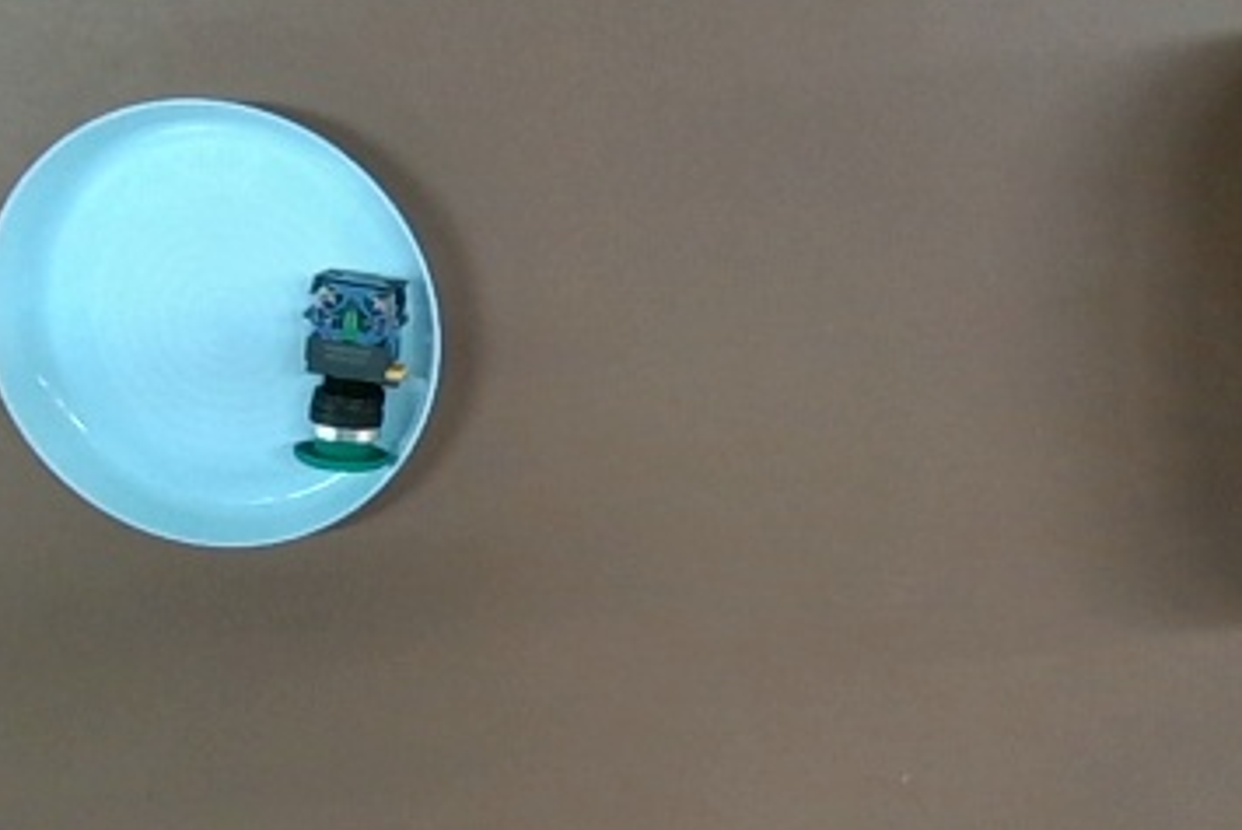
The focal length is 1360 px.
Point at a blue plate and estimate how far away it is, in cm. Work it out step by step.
Location: (155, 250)
Endpoints: (211, 103), (211, 544)
Apparent size = 544 - 103 = 441 px
True size ≈ 18.4 cm
Depth = focal length * true size / apparent size = 1360 * 18.4 / 441 = 56.7 cm
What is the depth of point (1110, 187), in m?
0.556
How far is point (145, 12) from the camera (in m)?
0.533
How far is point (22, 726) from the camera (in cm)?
61.2
